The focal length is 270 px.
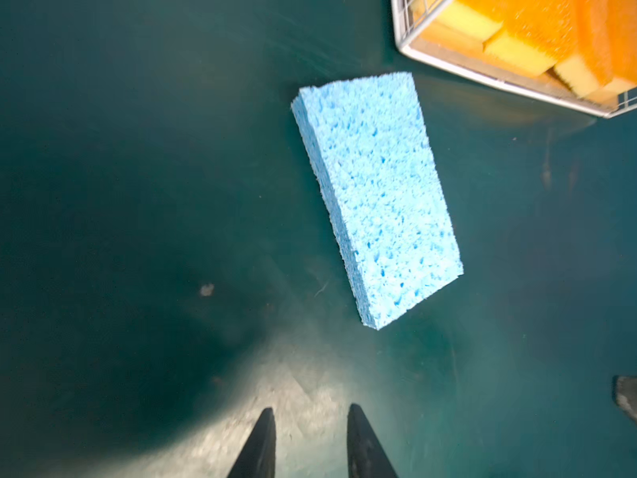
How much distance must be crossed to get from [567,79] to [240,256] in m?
0.278

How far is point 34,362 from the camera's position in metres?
0.089

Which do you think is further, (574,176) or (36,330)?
(574,176)

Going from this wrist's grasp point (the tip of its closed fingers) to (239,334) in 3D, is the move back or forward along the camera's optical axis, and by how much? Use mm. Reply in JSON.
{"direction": "forward", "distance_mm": 31}

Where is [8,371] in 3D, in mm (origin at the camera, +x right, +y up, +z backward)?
(-107, -42, -86)

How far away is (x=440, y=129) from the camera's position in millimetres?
192

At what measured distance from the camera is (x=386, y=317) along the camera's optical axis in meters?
0.140

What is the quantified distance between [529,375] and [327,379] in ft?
0.632

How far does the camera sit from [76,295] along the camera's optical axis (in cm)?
9.6

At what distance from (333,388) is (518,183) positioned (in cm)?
21.5

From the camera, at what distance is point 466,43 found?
0.586ft

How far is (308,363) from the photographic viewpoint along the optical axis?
0.135m

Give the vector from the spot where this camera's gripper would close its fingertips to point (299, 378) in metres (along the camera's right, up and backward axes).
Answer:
(-0.007, -0.008, -0.042)

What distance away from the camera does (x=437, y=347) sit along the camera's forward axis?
0.577 feet

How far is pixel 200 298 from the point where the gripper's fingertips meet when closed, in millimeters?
64

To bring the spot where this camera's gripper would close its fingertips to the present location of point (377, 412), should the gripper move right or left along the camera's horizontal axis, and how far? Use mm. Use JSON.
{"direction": "right", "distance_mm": 38}

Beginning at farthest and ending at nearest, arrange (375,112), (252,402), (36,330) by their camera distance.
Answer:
(375,112)
(252,402)
(36,330)

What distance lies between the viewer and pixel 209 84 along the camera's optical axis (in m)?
0.126

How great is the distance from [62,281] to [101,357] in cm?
3.0

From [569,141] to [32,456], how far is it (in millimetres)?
419

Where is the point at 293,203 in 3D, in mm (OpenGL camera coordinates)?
(-13, 16, -139)

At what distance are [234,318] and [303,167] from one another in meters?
0.079

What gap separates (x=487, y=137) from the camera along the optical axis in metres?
0.214

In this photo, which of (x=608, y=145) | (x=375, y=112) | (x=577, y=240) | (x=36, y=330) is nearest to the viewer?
(x=36, y=330)

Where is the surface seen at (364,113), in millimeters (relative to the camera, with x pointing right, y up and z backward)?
(24, 60, -146)

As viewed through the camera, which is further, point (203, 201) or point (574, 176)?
point (574, 176)

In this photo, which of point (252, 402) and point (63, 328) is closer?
point (63, 328)
